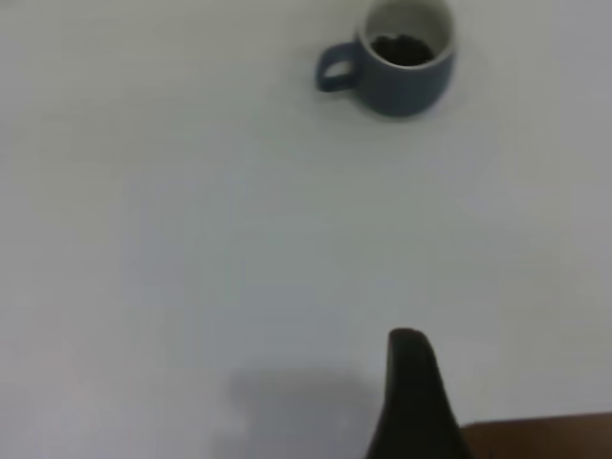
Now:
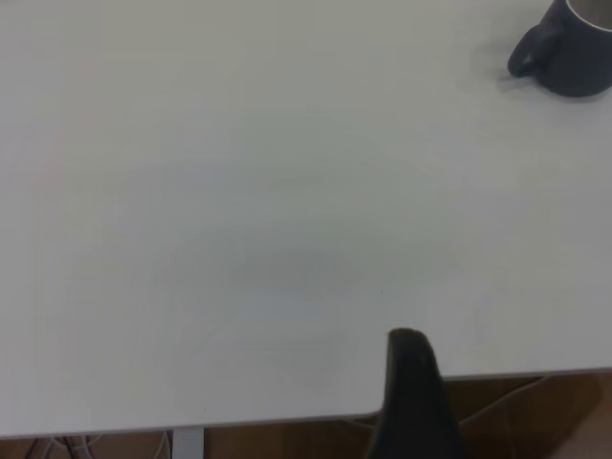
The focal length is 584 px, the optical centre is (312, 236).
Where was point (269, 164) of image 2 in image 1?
[300, 200]
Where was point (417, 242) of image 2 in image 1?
[450, 283]
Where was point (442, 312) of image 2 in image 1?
[473, 356]
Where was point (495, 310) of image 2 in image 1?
[526, 354]
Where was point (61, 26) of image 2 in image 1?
[75, 43]
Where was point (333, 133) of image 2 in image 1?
[364, 162]
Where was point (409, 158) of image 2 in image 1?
[443, 189]
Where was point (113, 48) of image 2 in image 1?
[132, 68]
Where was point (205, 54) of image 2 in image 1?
[228, 73]
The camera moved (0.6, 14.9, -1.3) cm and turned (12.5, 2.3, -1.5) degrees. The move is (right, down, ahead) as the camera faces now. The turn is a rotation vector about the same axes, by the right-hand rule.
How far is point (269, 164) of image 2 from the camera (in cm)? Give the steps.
In image 1: (300, 200)
Lens distortion: small
With the camera's turn undone = (300, 200) rotated by (-12.5, -2.3, 1.5) degrees = (275, 328)
Shift in y = 328 − 164 = 164 px
Pixels from centre = 328 − 236 = 92 px
Depth = (focal length × move down − pixels from centre × move ahead) / shift = (584 × 14.9 − 92 × (-1.3)) / 164 = (8701.6 − (-119.6)) / 164 = 8821.2 / 164 = 53.8 cm
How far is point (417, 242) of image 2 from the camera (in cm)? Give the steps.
In image 1: (450, 283)
Lens distortion: small
With the camera's turn undone = (450, 283) rotated by (-12.5, -2.3, 1.5) degrees = (428, 418)
Shift in y = 418 − 242 = 176 px
Pixels from centre = 418 − 236 = 182 px
Depth = (focal length × move down − pixels from centre × move ahead) / shift = (584 × 14.9 − 182 × (-1.3)) / 176 = (8701.6 − (-236.6)) / 176 = 8938.2 / 176 = 50.8 cm
